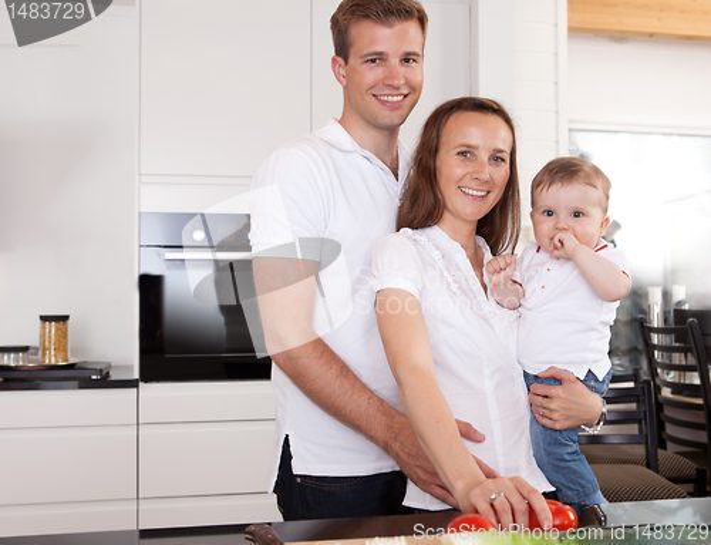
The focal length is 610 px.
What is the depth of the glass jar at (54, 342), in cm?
247.7
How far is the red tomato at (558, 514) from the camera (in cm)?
69.7
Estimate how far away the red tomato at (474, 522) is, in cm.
63.8
